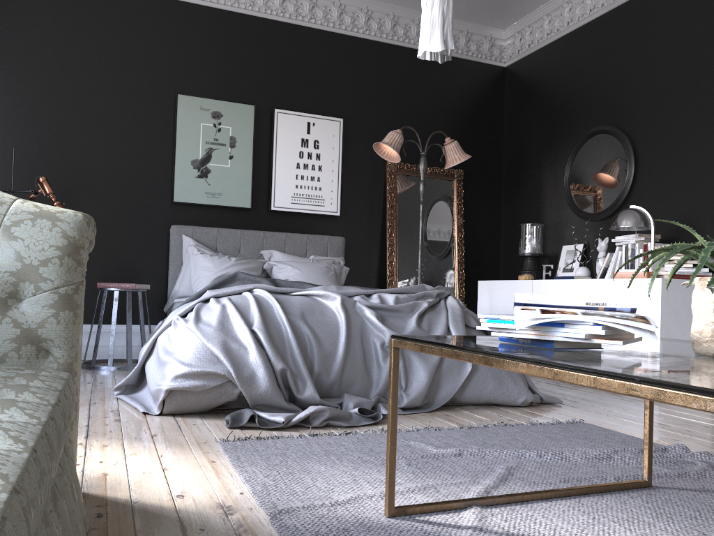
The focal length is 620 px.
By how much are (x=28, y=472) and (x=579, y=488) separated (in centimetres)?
184

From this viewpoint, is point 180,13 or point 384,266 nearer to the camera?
point 180,13

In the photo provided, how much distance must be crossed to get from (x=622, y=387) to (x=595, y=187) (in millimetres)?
5428

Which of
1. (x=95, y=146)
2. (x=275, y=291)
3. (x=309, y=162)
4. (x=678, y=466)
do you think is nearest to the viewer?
(x=678, y=466)

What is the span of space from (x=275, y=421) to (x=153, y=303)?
3.27m

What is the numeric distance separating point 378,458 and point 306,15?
5330mm

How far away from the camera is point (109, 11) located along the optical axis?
5.85m

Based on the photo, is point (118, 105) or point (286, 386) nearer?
point (286, 386)

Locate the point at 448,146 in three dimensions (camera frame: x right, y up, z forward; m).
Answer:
(0.95, 1.38, 6.42)

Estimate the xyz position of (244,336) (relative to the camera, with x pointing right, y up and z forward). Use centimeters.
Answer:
(-63, -31, 344)

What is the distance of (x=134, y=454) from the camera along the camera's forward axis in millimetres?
2541

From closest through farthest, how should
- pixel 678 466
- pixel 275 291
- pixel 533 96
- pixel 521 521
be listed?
pixel 521 521
pixel 678 466
pixel 275 291
pixel 533 96

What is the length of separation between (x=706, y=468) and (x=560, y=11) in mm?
5484

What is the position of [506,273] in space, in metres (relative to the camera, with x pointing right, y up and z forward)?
(1.78, 0.09, 7.37)

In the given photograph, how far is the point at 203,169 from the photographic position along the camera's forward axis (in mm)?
6118

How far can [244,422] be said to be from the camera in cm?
308

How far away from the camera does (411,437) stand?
2996 millimetres

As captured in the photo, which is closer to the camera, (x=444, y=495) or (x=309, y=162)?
(x=444, y=495)

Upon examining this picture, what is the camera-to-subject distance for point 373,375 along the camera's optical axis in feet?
12.3

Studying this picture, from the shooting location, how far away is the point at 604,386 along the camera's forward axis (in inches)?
43.4

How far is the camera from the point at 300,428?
3.14 m

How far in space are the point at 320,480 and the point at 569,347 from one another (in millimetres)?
1113

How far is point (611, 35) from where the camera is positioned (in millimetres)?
5965
